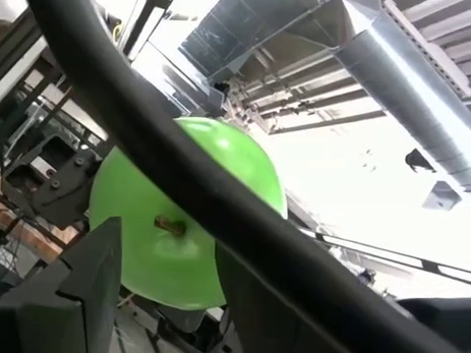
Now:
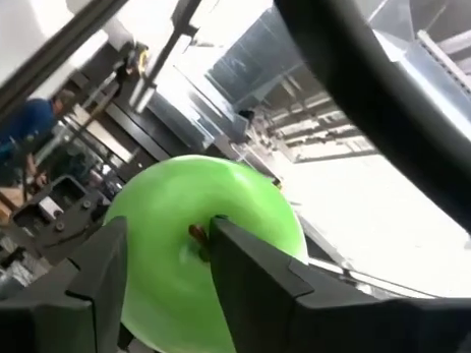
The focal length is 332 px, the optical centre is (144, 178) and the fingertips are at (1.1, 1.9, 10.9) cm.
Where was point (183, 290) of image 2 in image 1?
[172, 257]
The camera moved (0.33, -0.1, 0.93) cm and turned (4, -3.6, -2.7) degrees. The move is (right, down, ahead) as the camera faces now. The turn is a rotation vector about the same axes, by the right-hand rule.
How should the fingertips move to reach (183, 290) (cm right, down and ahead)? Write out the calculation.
Same point in image 1: (172, 257)
Lens distortion: small
With the camera's turn undone = (172, 257) rotated by (-4, 3.6, 2.7) degrees = (189, 284)
Disparity in x = 189 - 183 = 6 px, too small to triangulate
Estimated depth ≈ 10.6 cm
Right of the camera = (x - centre x) × depth / focal length = (183 - 144) × 10.6 / 332 = 1.2 cm
Down from the camera = (y - centre y) × depth / focal length = (290 - 178) × 10.6 / 332 = 3.6 cm
Offset = (right, down, depth) - fingertips = (1.2, 3.6, 10.6) - (1.1, 1.9, 10.9) = (0.1, 1.7, -0.3) cm
Would the fingertips close on that exact spot? maybe
